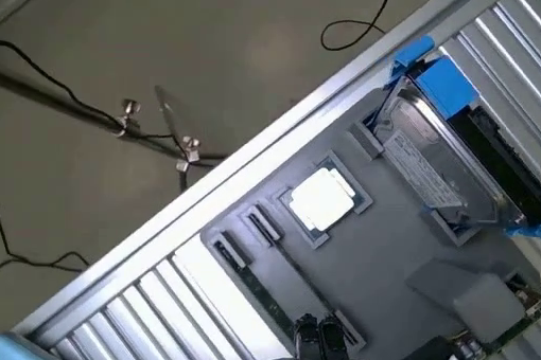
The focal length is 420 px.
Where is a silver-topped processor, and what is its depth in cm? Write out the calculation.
Location: (323, 200)
Endpoints: (299, 218), (344, 181)
Span in the image = √((344 - 299)² + (218 - 181)²) = 58 px
Physical span ≈ 4.8 cm
Distance = focal length × physical span / span in the image = 420 × 4.8 / 58 = 34.8 cm
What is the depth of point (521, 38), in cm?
35.6
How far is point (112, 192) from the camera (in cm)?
121.3
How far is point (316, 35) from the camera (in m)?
1.20
